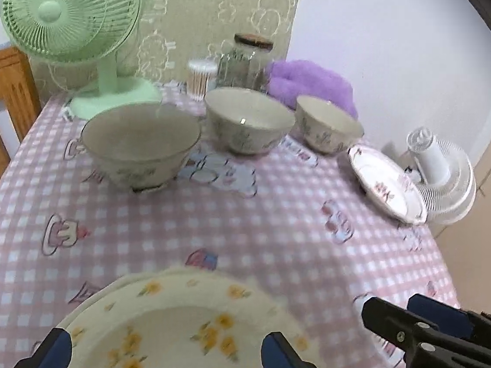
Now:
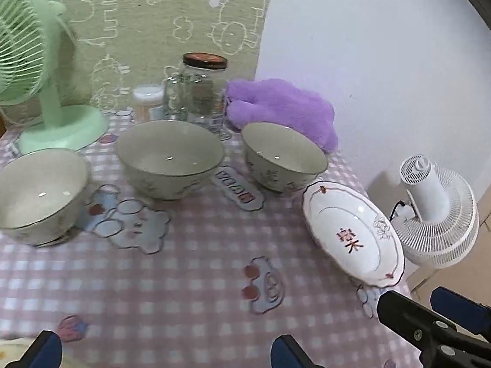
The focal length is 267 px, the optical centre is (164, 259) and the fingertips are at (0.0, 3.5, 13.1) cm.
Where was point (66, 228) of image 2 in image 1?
[173, 173]
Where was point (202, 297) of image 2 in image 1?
[300, 229]
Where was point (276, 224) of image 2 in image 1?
[331, 177]
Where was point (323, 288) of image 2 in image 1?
[376, 226]
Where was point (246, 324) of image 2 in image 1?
[336, 249]
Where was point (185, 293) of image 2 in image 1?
[286, 227]
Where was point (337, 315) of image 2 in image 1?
[390, 245]
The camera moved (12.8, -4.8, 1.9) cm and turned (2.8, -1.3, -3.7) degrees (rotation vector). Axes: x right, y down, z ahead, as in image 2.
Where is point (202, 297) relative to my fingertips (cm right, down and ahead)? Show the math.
Same point in image 1: (300, 229)
Lens distortion: too large to triangulate
Depth: about 26.0 cm
Right of the camera = (x - centre x) * depth / focal length = (202 - 164) * 26.0 / 267 = 3.7 cm
Down from the camera = (y - centre y) * depth / focal length = (297 - 259) * 26.0 / 267 = 3.7 cm
From the fingertips = (right, down, depth) - fingertips = (3.7, 3.7, 26.0) - (0.0, 3.5, 13.1) = (3.7, 0.2, 12.9) cm
Would the fingertips close on that exact spot? no
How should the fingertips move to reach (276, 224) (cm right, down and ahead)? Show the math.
Same point in image 1: (331, 177)
Lens distortion: too large to triangulate
Depth: about 31.8 cm
Right of the camera: about 14.2 cm
Down from the camera: about -4.5 cm
From the fingertips = (right, down, depth) - fingertips = (14.2, -4.5, 31.8) - (0.0, 3.5, 13.1) = (14.2, -8.0, 18.7) cm
Would the fingertips close on that exact spot? no
